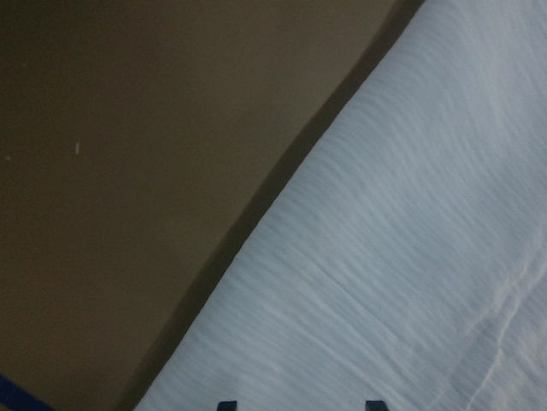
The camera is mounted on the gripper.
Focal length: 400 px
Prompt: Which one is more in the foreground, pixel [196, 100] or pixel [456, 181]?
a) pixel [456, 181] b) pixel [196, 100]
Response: b

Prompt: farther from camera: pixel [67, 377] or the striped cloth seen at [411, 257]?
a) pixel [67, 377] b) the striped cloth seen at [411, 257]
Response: b

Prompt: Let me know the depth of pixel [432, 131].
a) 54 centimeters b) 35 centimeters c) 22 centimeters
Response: c

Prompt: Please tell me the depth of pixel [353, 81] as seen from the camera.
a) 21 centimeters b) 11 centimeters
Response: a

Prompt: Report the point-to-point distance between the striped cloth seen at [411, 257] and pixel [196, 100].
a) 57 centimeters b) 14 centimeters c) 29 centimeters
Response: b

